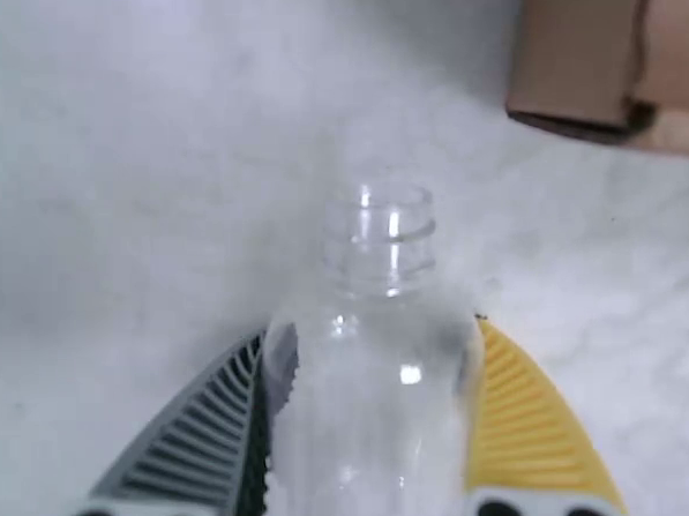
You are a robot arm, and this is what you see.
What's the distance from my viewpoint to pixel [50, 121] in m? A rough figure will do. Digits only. 0.11
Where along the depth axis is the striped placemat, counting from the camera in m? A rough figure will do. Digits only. not found
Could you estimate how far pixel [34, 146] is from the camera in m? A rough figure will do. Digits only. 0.12
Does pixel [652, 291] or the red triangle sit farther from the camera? not found
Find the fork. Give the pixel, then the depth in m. not in the image
